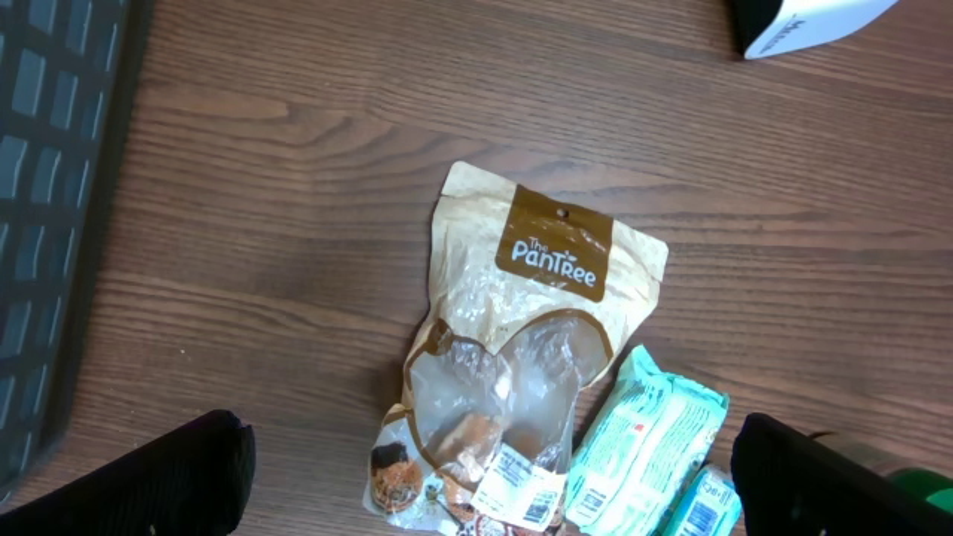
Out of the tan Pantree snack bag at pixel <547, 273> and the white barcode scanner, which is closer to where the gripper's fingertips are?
tan Pantree snack bag
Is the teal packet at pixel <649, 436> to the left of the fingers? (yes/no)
No
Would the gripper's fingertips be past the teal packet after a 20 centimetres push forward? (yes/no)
Yes
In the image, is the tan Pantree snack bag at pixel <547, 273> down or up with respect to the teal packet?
up
